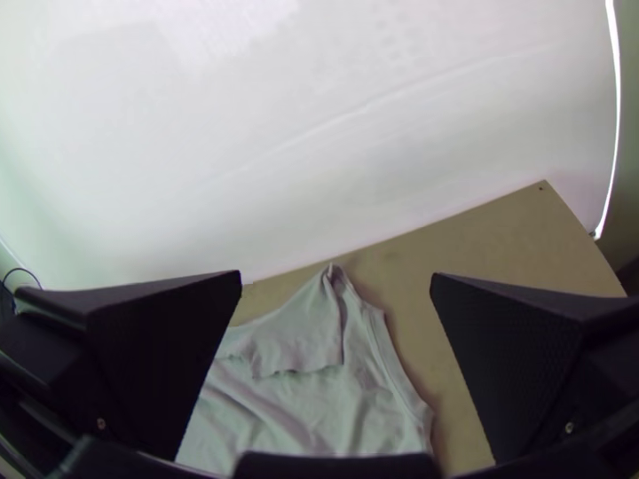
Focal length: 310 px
What's the camera's distance to the shirt at (312, 400)? Measure in cm. Roughly is fine.
40 centimetres or so.
Estimate depth: pixel (219, 231). Measure in cm. Roughly is fine.
Roughly 58 centimetres from the viewpoint.
Estimate the camera's range to pixel (259, 43). Measure in cm. Roughly is fine.
About 35 centimetres from the camera.
Not the pixel distance, the real one: how far is pixel (368, 320) from the shirt at (312, 400)? Measure in cm. Roughly is fine.
I'd say 15 centimetres.
I need the actual distance from pixel (513, 134) to pixel (219, 231), not the on-screen one. Measure in cm. Roughly is fine.
Somewhere around 57 centimetres.
Give me the depth of pixel (274, 451). Measure in cm. Roughly is fine.
Roughly 36 centimetres from the viewpoint.
How far from the camera would you say pixel (513, 134) is? Measure in cm. Roughly is fine.
Pixel (513, 134) sits about 42 centimetres away.
Find the depth of pixel (406, 442). Measure in cm. Roughly is fine.
Depth: 30 centimetres.
